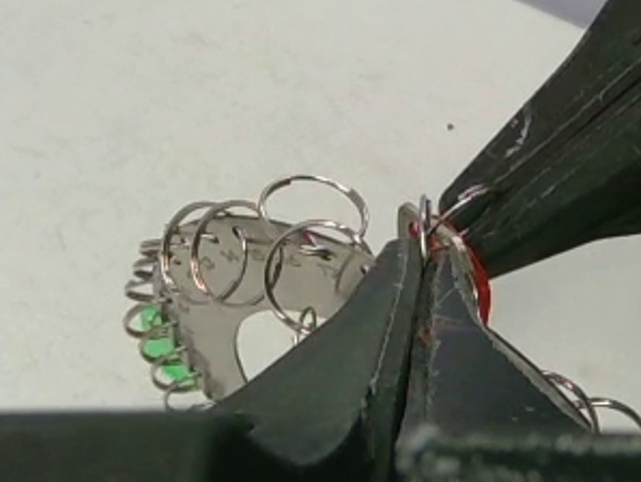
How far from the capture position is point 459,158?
0.62 m

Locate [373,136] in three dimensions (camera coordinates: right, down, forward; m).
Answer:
(0.040, -0.078, 0.634)

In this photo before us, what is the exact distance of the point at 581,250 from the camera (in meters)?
0.57

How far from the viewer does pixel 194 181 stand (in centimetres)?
59.7

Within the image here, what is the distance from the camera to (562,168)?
14.8 cm

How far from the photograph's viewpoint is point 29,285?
1.770 feet

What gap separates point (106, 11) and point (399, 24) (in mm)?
242

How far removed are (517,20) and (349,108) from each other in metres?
0.20

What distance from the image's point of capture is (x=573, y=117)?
146 millimetres

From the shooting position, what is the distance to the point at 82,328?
1.713 ft

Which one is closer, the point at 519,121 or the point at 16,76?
the point at 519,121

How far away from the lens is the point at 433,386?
0.287 feet

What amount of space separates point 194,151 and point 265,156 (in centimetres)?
4.9

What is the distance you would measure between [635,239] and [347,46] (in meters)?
0.28

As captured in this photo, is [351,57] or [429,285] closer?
[429,285]

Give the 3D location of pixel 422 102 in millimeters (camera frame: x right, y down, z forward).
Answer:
(81, -110, 662)

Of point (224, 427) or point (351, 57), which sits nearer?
point (224, 427)
